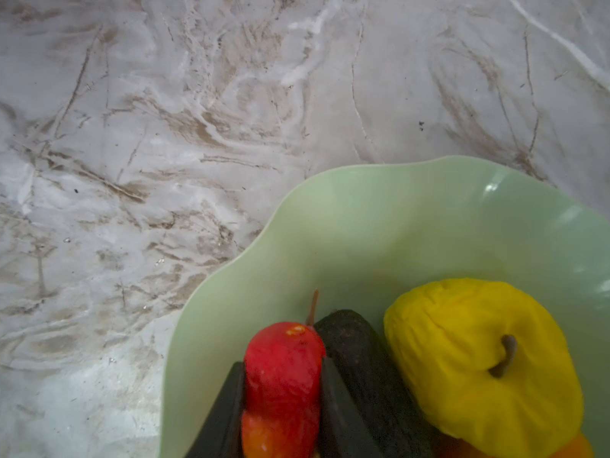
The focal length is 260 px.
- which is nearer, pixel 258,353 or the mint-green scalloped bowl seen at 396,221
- Pixel 258,353.
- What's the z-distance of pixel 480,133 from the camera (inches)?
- 7.6 inches.
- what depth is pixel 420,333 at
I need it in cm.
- 11.6 centimeters.
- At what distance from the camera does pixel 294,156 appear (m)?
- 0.179 meters.
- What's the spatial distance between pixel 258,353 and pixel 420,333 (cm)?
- 7.2 centimeters.
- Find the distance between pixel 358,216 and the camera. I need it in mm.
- 125 millimeters.
